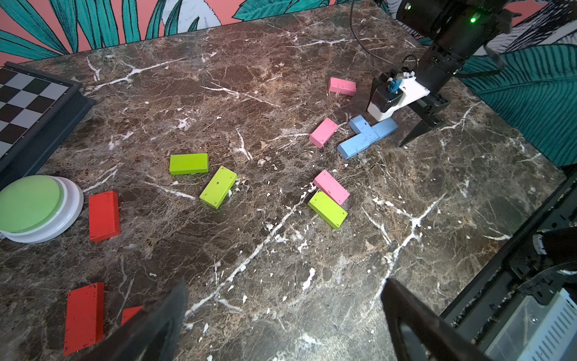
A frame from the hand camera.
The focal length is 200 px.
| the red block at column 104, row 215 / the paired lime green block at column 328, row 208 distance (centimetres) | 32.5 |
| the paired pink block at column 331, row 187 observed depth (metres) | 0.349 |
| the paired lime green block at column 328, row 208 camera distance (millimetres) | 330 |
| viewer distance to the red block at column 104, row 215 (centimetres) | 28.0 |
